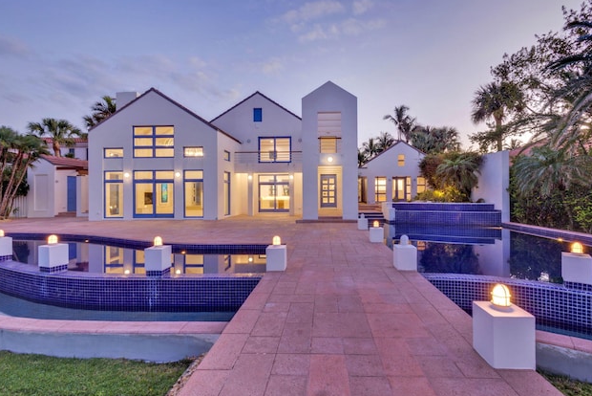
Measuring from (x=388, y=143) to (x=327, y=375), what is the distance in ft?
105

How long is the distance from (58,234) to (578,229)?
18414mm

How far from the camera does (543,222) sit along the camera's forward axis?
37.1ft

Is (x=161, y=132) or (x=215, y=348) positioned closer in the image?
(x=215, y=348)

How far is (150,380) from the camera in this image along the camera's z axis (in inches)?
104

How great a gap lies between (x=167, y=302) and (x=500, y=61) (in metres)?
17.5

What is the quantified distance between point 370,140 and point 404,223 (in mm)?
19569

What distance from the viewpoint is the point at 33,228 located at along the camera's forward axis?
465 inches

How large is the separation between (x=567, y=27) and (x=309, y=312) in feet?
35.5

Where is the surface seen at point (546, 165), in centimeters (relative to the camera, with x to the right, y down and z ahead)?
(919, -121, 1056)

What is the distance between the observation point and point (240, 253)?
780cm

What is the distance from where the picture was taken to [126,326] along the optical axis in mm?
3202

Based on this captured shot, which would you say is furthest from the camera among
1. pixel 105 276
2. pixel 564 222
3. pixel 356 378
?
pixel 564 222

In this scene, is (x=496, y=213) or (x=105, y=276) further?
(x=496, y=213)

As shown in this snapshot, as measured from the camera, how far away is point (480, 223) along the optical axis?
44.1 feet

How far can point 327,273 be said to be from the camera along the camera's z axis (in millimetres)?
5099

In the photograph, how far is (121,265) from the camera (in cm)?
684

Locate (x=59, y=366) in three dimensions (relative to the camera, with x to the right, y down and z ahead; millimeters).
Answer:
(-2372, 1691, 2883)

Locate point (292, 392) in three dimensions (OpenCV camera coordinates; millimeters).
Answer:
(-23, 1309, 1942)

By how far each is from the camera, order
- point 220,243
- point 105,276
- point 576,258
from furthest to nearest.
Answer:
point 220,243, point 105,276, point 576,258

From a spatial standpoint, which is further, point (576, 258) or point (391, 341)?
point (576, 258)

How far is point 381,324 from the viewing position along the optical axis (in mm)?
3022

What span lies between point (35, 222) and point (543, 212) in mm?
22663
